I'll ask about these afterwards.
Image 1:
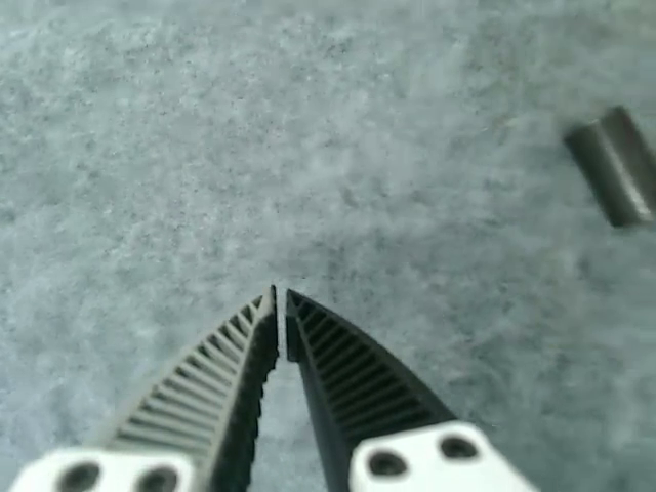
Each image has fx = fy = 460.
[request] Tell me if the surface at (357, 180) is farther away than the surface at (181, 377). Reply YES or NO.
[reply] YES
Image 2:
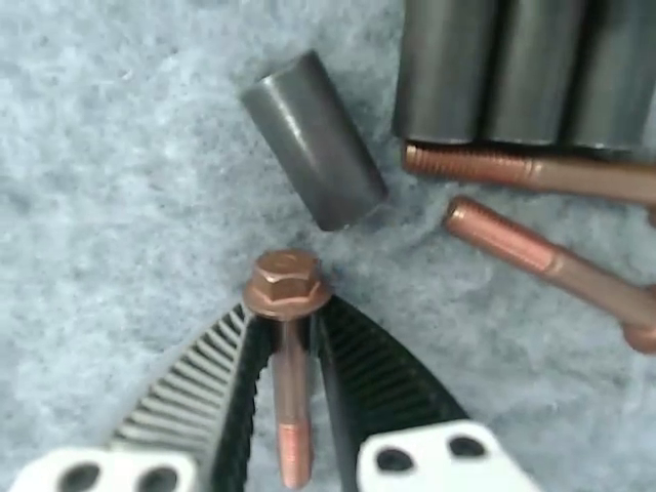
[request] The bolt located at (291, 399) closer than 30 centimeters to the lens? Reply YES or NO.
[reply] YES
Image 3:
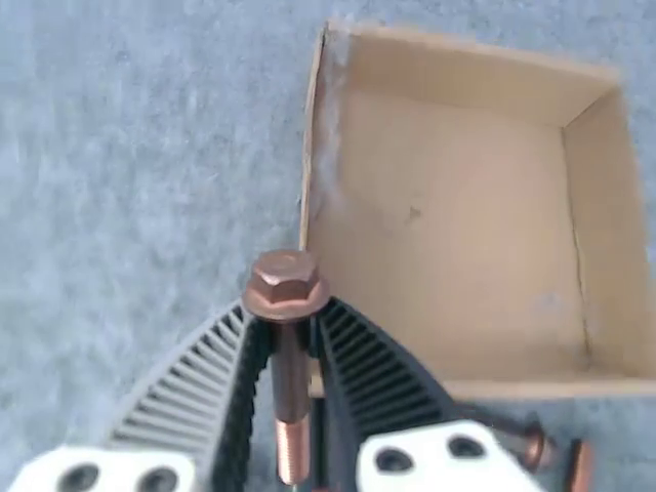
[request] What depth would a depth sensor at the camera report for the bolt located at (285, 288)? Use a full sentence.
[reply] In camera coordinates, the bolt located at (285, 288) has a depth of 10.7 centimeters.
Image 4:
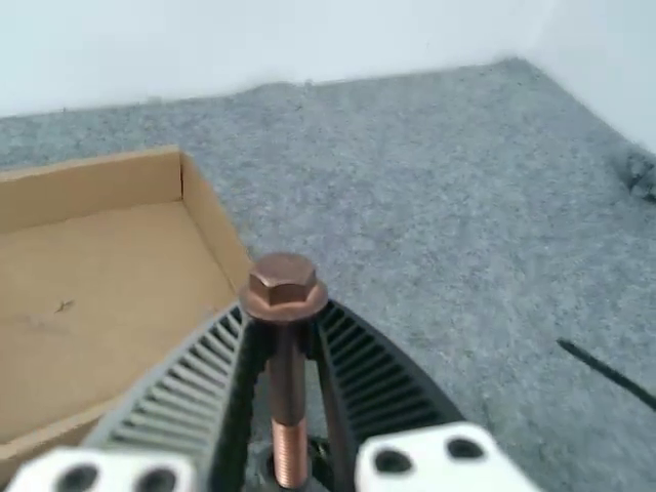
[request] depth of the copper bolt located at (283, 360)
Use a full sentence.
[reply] Along the camera's viewing axis, the copper bolt located at (283, 360) is 11.9 centimeters out.
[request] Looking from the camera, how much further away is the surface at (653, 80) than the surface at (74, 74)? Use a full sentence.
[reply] The distance from the camera to the surface at (653, 80) exceeds that to the surface at (74, 74) by 19.5 centimeters.
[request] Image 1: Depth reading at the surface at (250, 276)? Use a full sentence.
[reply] The distance between the lens and the surface at (250, 276) is 18.5 centimeters.
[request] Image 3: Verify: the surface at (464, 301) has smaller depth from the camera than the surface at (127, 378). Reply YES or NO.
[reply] NO
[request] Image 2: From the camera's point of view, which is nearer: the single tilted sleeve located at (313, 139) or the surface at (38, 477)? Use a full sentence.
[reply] Checking the single tilted sleeve located at (313, 139) against the surface at (38, 477), the one with less depth is the surface at (38, 477).
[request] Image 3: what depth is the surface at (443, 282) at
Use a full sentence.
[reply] The surface at (443, 282) sits 29.0 centimeters from the camera.
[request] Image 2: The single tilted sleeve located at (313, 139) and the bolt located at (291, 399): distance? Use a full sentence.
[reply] Measured in 3D, the distance from the single tilted sleeve located at (313, 139) to the bolt located at (291, 399) is 6.8 centimeters.
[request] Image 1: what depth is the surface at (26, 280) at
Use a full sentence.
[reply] The surface at (26, 280) lies at roughly 19.4 centimeters from the camera.
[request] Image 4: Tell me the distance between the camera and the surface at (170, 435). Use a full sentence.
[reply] The surface at (170, 435) is at a depth of 8.1 centimeters.
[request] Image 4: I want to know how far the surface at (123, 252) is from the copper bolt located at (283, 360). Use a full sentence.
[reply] Measured point to point, the surface at (123, 252) and the copper bolt located at (283, 360) are 26.0 centimeters apart.
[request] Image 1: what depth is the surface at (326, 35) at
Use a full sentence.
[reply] The surface at (326, 35) appears at a camera distance of 17.8 centimeters.
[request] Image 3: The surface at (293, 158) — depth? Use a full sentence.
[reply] In camera coordinates, the surface at (293, 158) has a depth of 28.3 centimeters.
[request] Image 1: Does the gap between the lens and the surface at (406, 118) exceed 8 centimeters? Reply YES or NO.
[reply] YES
